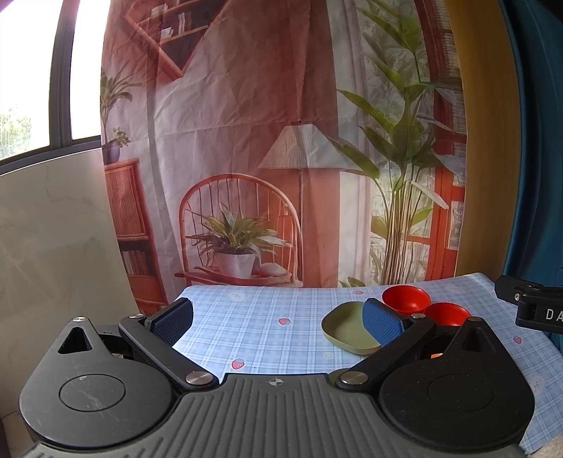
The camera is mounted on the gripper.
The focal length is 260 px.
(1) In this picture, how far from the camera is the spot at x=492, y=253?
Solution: about 64.7 cm
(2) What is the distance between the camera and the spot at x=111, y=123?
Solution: about 71.8 cm
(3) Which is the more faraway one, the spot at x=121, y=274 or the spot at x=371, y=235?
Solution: the spot at x=121, y=274
